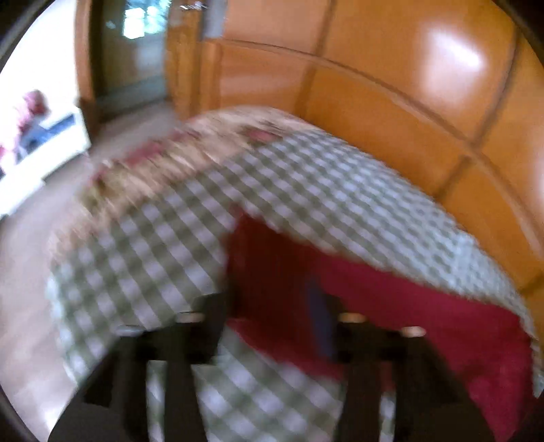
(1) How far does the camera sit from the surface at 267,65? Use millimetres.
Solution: Somewhere near 478 millimetres.
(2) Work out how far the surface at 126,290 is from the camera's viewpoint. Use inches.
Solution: About 5.6 inches from the camera.
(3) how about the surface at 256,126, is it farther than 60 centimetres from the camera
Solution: no
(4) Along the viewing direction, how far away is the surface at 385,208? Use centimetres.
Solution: That's 27.6 centimetres.
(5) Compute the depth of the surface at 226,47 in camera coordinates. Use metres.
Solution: Depth: 0.517 metres.
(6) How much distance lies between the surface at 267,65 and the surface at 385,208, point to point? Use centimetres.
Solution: The distance is about 51.1 centimetres.
